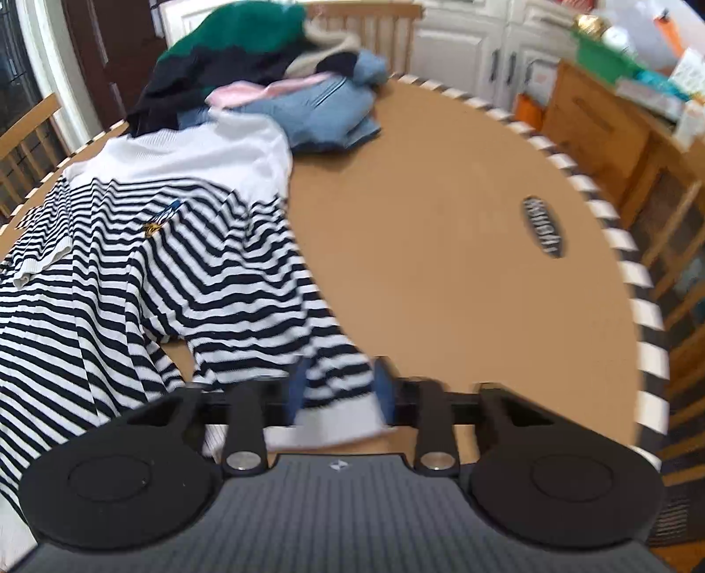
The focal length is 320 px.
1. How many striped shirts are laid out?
There is one striped shirt laid out.
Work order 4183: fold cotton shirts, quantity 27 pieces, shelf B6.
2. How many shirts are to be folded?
27 pieces
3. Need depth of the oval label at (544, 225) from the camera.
It's about 27.3 cm away.
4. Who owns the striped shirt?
The photo can't show who owns the striped shirt.
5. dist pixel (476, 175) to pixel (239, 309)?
~27.2 cm
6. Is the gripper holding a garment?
No, it's empty.
